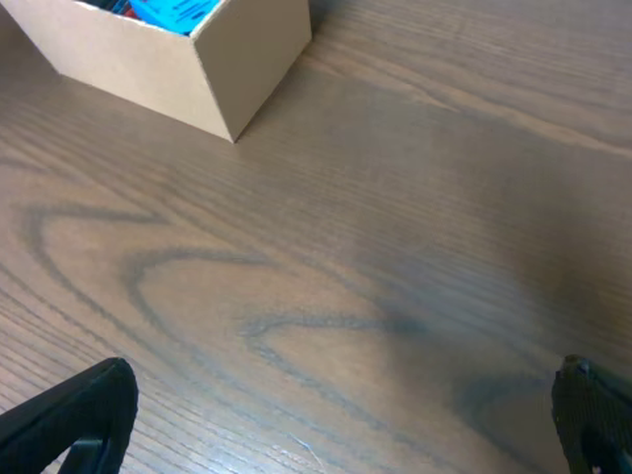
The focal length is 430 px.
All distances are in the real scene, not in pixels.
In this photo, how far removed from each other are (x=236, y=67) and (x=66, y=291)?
194 mm

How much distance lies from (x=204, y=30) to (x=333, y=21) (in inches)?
7.17

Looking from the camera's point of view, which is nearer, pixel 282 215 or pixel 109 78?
pixel 282 215

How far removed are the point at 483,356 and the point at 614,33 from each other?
1.065 ft

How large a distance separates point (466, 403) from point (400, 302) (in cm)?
7.2

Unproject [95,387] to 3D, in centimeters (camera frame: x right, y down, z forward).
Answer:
(-4.2, 2.9, 8.4)

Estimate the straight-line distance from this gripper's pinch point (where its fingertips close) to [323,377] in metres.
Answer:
0.174

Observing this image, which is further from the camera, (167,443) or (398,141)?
(398,141)

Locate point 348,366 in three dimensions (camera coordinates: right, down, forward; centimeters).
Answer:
(2.0, 8.0, 26.3)

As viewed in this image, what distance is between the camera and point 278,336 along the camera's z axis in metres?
0.275

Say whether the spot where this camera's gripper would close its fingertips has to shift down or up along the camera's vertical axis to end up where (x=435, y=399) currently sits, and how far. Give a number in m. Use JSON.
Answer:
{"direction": "down", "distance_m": 0.062}

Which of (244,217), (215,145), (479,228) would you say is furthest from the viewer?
(215,145)

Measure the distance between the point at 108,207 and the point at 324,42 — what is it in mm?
233

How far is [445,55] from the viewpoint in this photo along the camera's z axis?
0.369 metres

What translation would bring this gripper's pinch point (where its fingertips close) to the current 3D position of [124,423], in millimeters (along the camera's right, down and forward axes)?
(-47, 6, 0)

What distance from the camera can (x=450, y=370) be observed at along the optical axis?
0.256 meters

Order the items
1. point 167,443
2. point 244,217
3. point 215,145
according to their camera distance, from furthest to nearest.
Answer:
1. point 215,145
2. point 244,217
3. point 167,443

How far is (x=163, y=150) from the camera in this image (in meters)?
0.348

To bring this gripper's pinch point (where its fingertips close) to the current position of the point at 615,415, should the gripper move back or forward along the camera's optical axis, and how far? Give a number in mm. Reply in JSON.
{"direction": "back", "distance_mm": 23}

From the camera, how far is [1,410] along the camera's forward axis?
0.891ft

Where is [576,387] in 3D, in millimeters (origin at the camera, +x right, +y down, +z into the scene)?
(53, 31, 84)

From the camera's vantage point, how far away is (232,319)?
0.927 feet

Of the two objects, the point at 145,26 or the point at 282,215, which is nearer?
the point at 145,26

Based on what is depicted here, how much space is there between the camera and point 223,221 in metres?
0.315

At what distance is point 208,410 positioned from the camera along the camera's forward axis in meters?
0.259

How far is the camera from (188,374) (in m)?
0.270

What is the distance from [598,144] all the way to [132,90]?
14.69 inches
